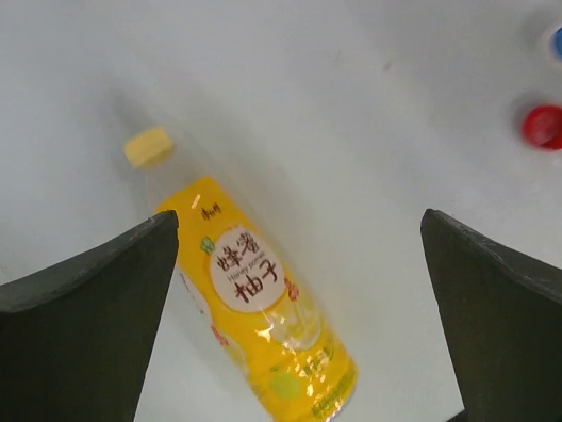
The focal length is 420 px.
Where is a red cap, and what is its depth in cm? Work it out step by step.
Position in the image: (548, 128)
Endpoints: (546, 149), (552, 105)
Apparent size = sqrt((552 - 546)^2 + (149 - 105)^2) = 44 px
Physical size: about 3.1 cm
Depth = focal length * physical size / apparent size = 420 * 3.1 / 44 = 29.6 cm
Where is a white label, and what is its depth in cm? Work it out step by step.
Position in the image: (248, 273)
Endpoints: (219, 238), (270, 305)
Apparent size = sqrt((270 - 219)^2 + (305 - 238)^2) = 84 px
Physical size: about 5.2 cm
Depth = focal length * physical size / apparent size = 420 * 5.2 / 84 = 26.0 cm
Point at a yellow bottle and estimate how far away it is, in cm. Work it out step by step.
Position in the image: (266, 321)
Endpoints: (197, 302), (273, 249)
Apparent size = sqrt((273 - 197)^2 + (302 - 249)^2) = 93 px
Physical size: about 5.8 cm
Depth = focal length * physical size / apparent size = 420 * 5.8 / 93 = 26.2 cm
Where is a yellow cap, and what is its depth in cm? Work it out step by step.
Position in the image: (148, 149)
Endpoints: (127, 159), (169, 138)
Apparent size = sqrt((169 - 127)^2 + (159 - 138)^2) = 47 px
Physical size: about 3.1 cm
Depth = focal length * physical size / apparent size = 420 * 3.1 / 47 = 27.7 cm
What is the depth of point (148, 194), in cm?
31.8
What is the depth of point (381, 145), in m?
0.302
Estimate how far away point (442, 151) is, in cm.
30.0
